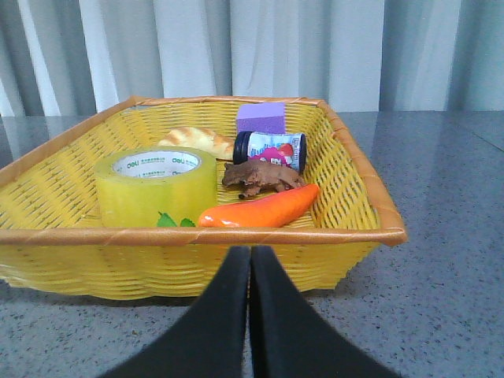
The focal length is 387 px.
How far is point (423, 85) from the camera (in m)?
0.690
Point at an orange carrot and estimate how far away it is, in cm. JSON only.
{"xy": [260, 209], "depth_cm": 30.7}
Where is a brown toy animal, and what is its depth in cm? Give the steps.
Location: (260, 176)
Opposite edges: (223, 183), (295, 170)
Size in pixels = √((295 − 223)² + (183 − 170)²) = 73 px
Physical size ≈ 7.7 cm
Depth = focal length × physical size / size in pixels = 387 × 7.7 / 73 = 40.8 cm
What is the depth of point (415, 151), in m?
0.536
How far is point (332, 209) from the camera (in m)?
0.323
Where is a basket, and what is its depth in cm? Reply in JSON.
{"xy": [189, 235], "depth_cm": 20.7}
